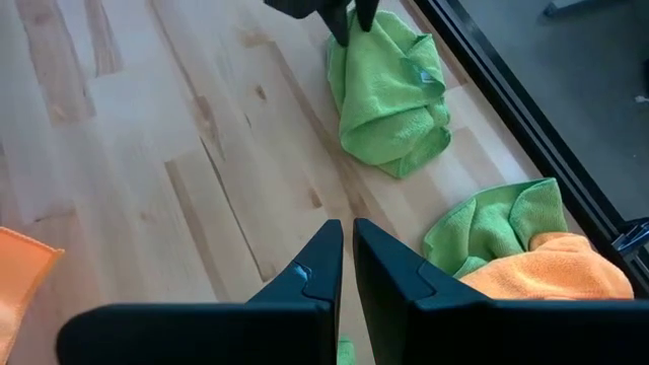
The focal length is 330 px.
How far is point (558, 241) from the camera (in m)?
0.335
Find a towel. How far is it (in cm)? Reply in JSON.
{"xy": [386, 80], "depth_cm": 36.4}
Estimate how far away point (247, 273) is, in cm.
31.3
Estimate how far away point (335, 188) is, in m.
0.359
